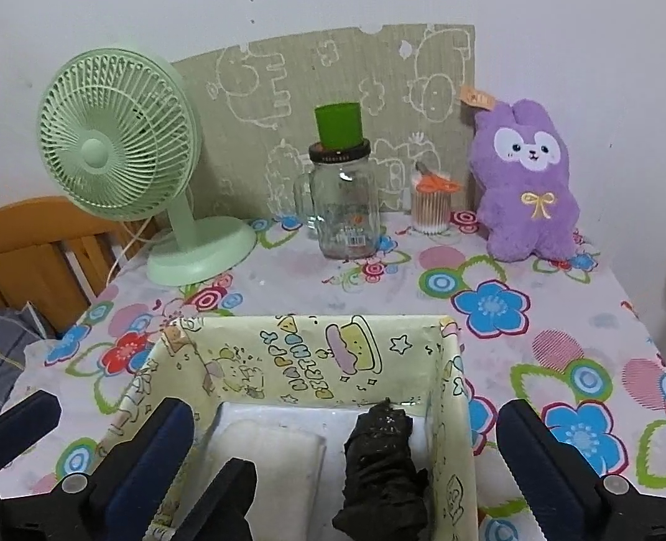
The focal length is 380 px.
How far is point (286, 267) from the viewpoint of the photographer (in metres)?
0.488

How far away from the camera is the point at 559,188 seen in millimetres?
404

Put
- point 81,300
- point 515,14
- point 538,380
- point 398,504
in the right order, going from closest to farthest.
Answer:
1. point 398,504
2. point 538,380
3. point 515,14
4. point 81,300

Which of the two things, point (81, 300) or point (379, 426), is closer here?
point (379, 426)

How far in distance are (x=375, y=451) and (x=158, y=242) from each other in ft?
1.592

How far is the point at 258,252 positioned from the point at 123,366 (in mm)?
244

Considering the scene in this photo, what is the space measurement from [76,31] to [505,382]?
2.654ft

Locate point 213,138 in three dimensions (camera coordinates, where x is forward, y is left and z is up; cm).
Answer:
(56.4, 19.0, 21.2)

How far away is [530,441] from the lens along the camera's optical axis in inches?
3.29

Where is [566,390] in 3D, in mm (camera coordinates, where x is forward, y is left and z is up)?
(269, -197, -99)

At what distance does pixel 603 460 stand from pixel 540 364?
10.8cm

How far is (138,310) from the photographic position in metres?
0.451

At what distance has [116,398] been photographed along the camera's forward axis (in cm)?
32.8

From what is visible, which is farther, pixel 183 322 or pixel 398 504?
pixel 183 322

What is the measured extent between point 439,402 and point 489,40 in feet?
1.559

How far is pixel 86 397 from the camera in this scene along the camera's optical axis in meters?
0.330

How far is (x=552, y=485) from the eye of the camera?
2.73 inches

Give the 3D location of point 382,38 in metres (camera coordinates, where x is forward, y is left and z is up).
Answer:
(0.450, -0.065, 0.317)

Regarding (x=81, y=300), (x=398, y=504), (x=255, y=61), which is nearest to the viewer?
(x=398, y=504)

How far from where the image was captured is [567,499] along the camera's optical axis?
6.2cm

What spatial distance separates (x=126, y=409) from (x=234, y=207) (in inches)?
18.73

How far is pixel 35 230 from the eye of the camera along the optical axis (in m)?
0.676

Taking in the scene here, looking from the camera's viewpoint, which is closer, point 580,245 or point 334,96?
point 580,245
